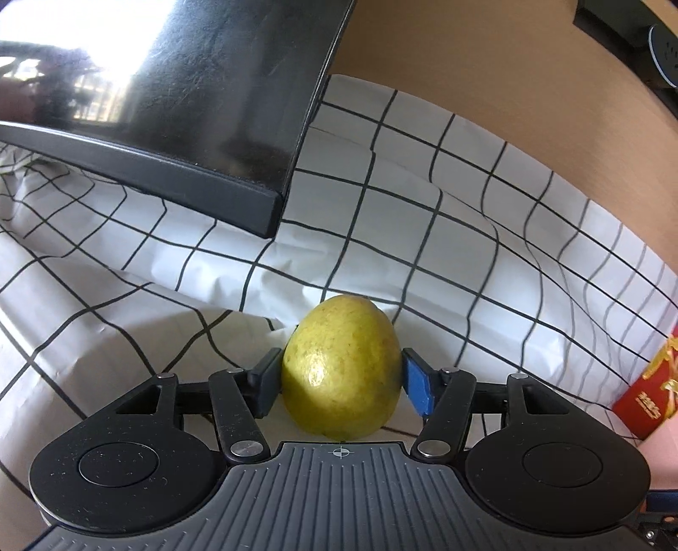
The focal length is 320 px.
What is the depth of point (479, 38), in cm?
16.9
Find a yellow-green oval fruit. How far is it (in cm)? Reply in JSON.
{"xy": [339, 352], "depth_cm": 12.3}
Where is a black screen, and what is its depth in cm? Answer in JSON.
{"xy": [191, 106], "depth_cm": 9.8}
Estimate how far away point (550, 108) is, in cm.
18.1
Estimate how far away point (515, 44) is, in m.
0.164
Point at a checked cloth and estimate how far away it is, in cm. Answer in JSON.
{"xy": [424, 191], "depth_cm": 19.0}
